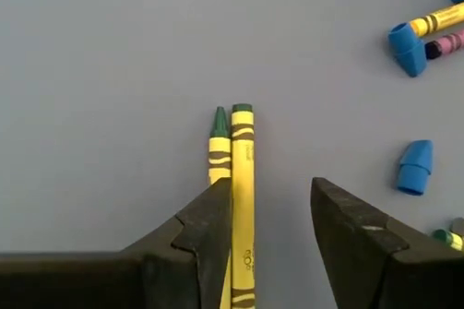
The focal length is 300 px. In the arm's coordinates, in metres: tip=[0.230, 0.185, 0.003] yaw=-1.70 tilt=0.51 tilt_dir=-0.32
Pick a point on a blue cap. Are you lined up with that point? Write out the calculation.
Blue cap: pixel (413, 173)
Where the gripper would land: (267, 191)
Gap right in the image ≈ 0.062 m
Gap up in the image ≈ 0.007 m
Image right, in the arm's axes = (cos(yaw), sin(yaw)) = (cos(-1.70), sin(-1.70)) = (-0.129, -0.992)
Image up, in the arm's axes = (-sin(yaw), cos(yaw)) = (0.992, -0.129)
Move = gap right · image right + gap up · image up = 0.062 · (-0.129, -0.992) + 0.007 · (0.992, -0.129) = (-0.001, -0.062) m
Target = tip + move = (0.230, 0.185) + (-0.001, -0.062) = (0.229, 0.123) m
Length of the move = √((-0.001)² + (-0.062)²) = 0.062 m
Lined up (within 0.02 m)? 0.062 ≥ 0.02, so no
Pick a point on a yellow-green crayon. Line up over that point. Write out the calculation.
Yellow-green crayon: pixel (220, 144)
Where the gripper would land: (267, 191)
Gap right in the image ≈ -0.018 m
Gap up in the image ≈ 0.018 m
Image right, in the arm's axes = (cos(yaw), sin(yaw)) = (cos(-1.70), sin(-1.70)) = (-0.129, -0.992)
Image up, in the arm's axes = (-sin(yaw), cos(yaw)) = (0.992, -0.129)
Move = gap right · image right + gap up · image up = -0.018 · (-0.129, -0.992) + 0.018 · (0.992, -0.129) = (0.020, 0.016) m
Target = tip + move = (0.230, 0.185) + (0.020, 0.016) = (0.250, 0.201) m
Length of the move = √(0.020² + 0.016²) = 0.026 m
Already lined up (within 0.02 m)? 0.026 ≥ 0.02, so no
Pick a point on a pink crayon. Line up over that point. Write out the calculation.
Pink crayon: pixel (456, 41)
Where the gripper would land: (267, 191)
Gap right in the image ≈ 0.090 m
Gap up in the image ≈ 0.069 m
Image right, in the arm's axes = (cos(yaw), sin(yaw)) = (cos(-1.70), sin(-1.70)) = (-0.129, -0.992)
Image up, in the arm's axes = (-sin(yaw), cos(yaw)) = (0.992, -0.129)
Move = gap right · image right + gap up · image up = 0.090 · (-0.129, -0.992) + 0.069 · (0.992, -0.129) = (0.057, -0.098) m
Target = tip + move = (0.230, 0.185) + (0.057, -0.098) = (0.287, 0.087) m
Length of the move = √(0.057² + (-0.098)²) = 0.113 m
Already lined up (within 0.02 m)? 0.113 ≥ 0.02, so no
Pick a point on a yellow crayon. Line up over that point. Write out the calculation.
Yellow crayon: pixel (243, 116)
Where the gripper would land: (267, 191)
Gap right in the image ≈ -0.011 m
Gap up in the image ≈ 0.029 m
Image right, in the arm's axes = (cos(yaw), sin(yaw)) = (cos(-1.70), sin(-1.70)) = (-0.129, -0.992)
Image up, in the arm's axes = (-sin(yaw), cos(yaw)) = (0.992, -0.129)
Move = gap right · image right + gap up · image up = -0.011 · (-0.129, -0.992) + 0.029 · (0.992, -0.129) = (0.030, 0.007) m
Target = tip + move = (0.230, 0.185) + (0.030, 0.007) = (0.260, 0.192) m
Length of the move = √(0.030² + 0.007²) = 0.031 m
Already lined up (within 0.02 m)? 0.031 ≥ 0.02, so no
